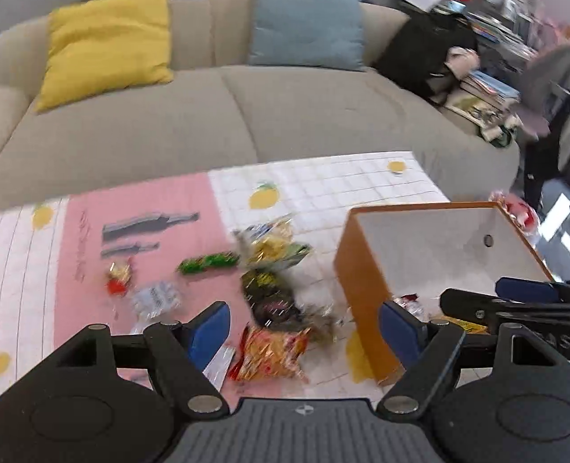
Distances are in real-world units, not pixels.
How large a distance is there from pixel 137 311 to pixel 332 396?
0.274 meters

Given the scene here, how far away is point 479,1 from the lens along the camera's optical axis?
4.017 feet

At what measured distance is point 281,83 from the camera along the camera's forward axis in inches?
38.13

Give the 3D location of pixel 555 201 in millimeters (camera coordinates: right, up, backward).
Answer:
(1904, 211, -1777)

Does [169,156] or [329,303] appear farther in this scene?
[169,156]

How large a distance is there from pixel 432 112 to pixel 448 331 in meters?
1.098

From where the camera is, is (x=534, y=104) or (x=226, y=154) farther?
(x=534, y=104)

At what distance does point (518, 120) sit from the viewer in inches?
38.54

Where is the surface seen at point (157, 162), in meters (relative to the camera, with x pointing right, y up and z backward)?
(-0.265, 0.142, -0.646)

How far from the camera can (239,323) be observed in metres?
0.424

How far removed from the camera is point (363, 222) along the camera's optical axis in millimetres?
450

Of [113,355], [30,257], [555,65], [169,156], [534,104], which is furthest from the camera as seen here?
[534,104]

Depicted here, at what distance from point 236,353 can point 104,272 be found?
0.237 metres

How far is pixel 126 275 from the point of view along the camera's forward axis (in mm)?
432

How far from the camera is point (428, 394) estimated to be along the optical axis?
0.193 ft

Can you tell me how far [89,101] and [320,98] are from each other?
684mm

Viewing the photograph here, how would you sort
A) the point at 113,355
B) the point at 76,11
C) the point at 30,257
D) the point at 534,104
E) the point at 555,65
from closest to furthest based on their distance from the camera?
the point at 113,355 < the point at 30,257 < the point at 76,11 < the point at 555,65 < the point at 534,104

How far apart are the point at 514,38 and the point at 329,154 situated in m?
1.055

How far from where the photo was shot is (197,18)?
1.007 m

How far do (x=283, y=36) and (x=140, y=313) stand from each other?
1.031 meters

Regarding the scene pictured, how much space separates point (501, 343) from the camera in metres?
0.072

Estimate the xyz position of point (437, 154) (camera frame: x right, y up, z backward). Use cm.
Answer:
(44.2, 22.6, -88.6)
